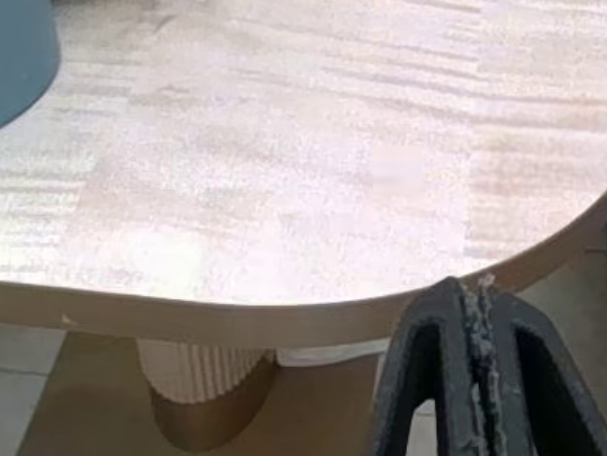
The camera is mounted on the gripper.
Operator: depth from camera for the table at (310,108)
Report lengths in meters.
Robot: I'd say 0.397 m.
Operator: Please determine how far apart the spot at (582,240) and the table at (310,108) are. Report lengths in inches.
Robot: Estimated: 4.5 in.
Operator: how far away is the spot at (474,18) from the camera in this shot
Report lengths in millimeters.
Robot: 447 mm from the camera.
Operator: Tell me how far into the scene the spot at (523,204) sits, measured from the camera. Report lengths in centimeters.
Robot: About 35.4 cm from the camera.
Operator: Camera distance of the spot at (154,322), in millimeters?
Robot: Estimated at 327 mm.
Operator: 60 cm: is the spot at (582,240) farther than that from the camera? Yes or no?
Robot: No.
